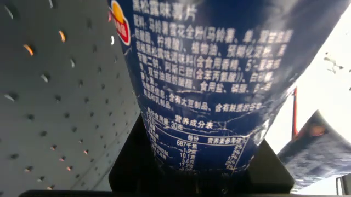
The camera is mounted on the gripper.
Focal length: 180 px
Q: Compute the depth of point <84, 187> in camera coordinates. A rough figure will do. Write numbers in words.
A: Twenty-five centimetres
